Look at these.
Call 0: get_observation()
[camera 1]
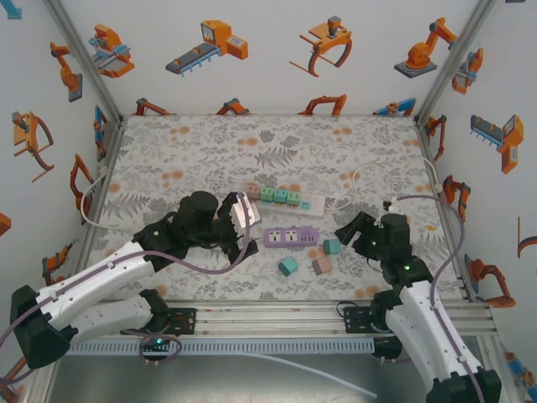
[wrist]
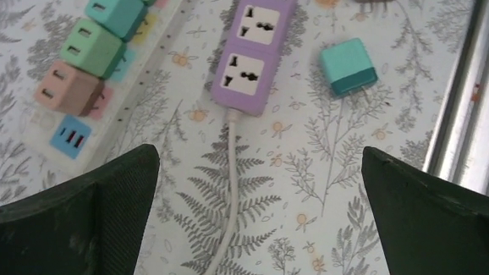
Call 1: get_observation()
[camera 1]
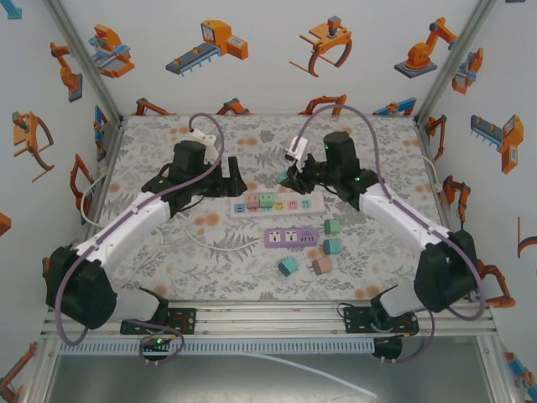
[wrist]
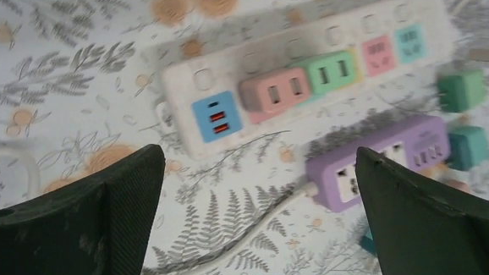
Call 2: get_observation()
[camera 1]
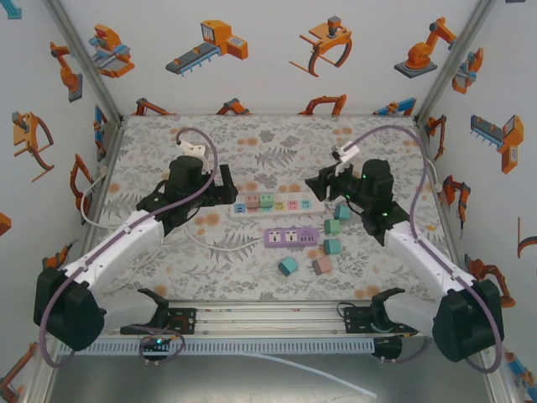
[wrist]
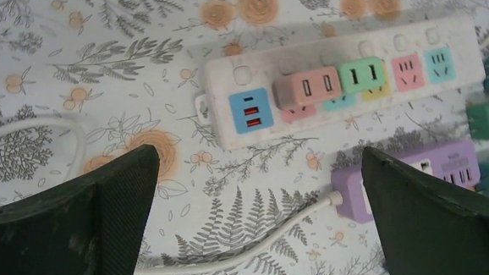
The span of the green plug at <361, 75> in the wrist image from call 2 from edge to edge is 3 centimeters.
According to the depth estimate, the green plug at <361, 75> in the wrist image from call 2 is 26 centimeters from the camera.
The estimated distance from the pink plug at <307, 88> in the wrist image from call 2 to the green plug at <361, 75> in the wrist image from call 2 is 5 centimeters.
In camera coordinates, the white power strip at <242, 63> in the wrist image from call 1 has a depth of 27 centimeters.
